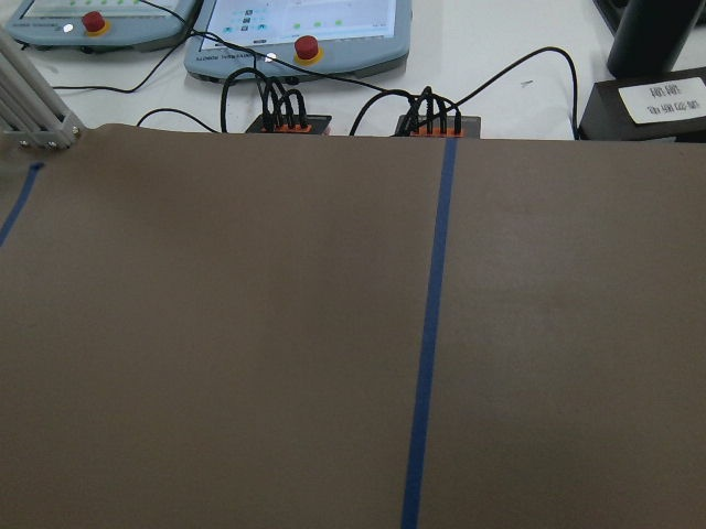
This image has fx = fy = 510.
Input: the depth at pixel (59, 209)?
(a) 47.7 cm
(b) 89.1 cm
(c) 25.5 cm
(d) 166.5 cm
Output: (a)
Input: the depth at pixel (405, 327)?
(a) 37.7 cm
(b) 57.4 cm
Output: (a)
Input: the depth at pixel (688, 174)?
(a) 24.0 cm
(b) 40.7 cm
Output: (b)
Input: the depth at pixel (461, 174)?
(a) 21.0 cm
(b) 43.5 cm
(c) 90.2 cm
(d) 10.1 cm
Output: (b)
Input: the depth at pixel (643, 125)?
(a) 97.3 cm
(b) 47.8 cm
Output: (b)
Input: the depth at pixel (681, 25)?
(a) 16.5 cm
(b) 29.0 cm
(c) 90.3 cm
(d) 51.2 cm
Output: (d)
